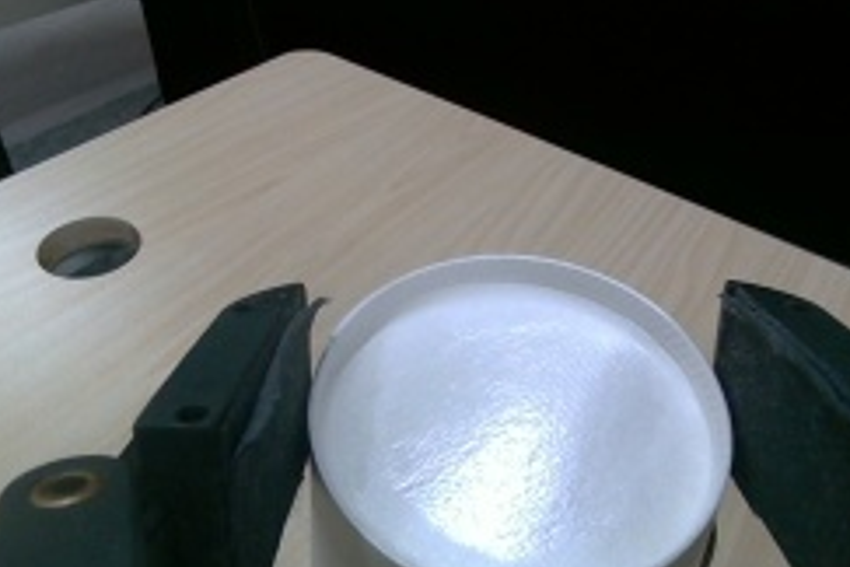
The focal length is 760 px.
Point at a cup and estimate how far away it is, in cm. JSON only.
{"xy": [519, 418], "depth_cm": 9.5}
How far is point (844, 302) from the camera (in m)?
0.399
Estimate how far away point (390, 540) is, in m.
0.084
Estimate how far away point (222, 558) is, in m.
0.071
